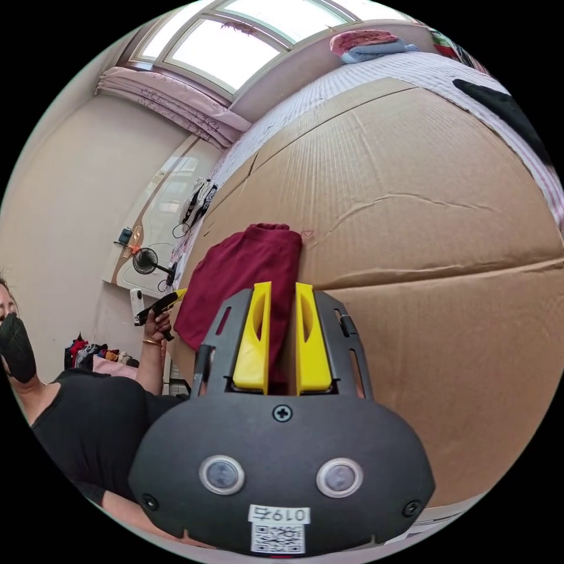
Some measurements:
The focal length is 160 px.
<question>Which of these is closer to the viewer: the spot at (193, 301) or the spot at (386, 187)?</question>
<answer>spot at (386, 187)</answer>
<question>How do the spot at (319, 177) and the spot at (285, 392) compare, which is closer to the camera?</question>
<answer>spot at (285, 392)</answer>
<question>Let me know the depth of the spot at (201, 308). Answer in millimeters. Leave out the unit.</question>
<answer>604</answer>
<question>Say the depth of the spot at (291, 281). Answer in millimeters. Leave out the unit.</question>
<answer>316</answer>
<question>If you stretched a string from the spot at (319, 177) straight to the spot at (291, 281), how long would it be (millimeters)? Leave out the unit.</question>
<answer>301</answer>
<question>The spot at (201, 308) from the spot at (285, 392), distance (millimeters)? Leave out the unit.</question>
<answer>486</answer>
